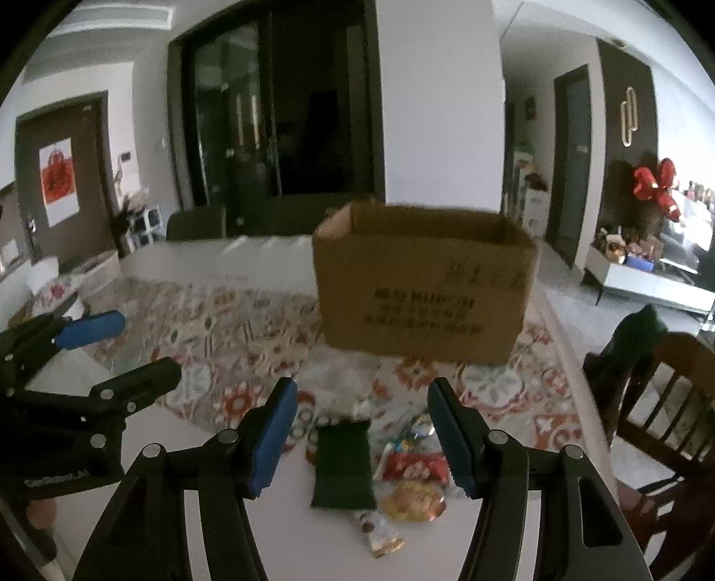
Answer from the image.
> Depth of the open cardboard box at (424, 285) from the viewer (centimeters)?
26.7 cm.
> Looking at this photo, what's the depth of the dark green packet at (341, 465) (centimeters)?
19.7 cm.
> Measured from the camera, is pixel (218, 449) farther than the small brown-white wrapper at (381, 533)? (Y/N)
N.
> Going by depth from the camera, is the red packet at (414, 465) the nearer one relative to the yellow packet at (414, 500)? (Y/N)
N.
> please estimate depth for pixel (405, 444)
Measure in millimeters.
218 mm.
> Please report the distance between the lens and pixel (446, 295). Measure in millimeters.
266 mm.
